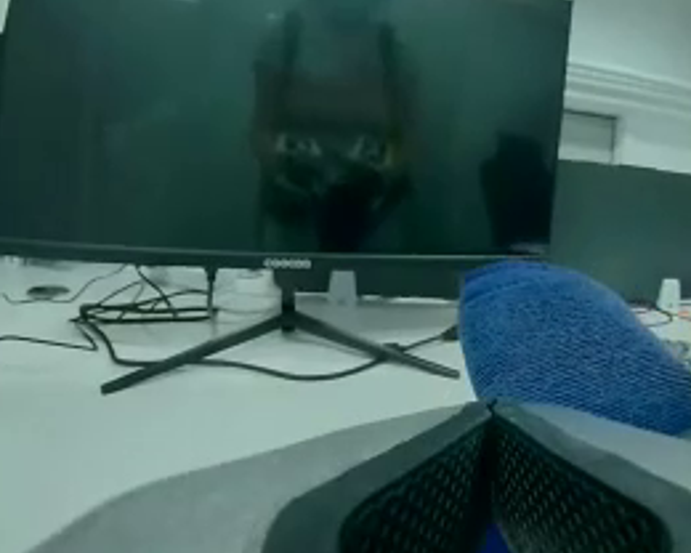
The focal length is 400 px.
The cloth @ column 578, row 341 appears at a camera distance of 121 millimetres.
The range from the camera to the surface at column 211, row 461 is 290 millimetres.
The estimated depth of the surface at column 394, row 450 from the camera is 86 millimetres.
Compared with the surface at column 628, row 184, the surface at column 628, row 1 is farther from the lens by 2001 millimetres.
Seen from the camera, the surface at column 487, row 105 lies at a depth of 391 millimetres.
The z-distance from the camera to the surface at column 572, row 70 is 2642 millimetres.
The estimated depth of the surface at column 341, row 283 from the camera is 617 millimetres.
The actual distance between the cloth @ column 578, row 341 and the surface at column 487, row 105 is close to 350 millimetres.
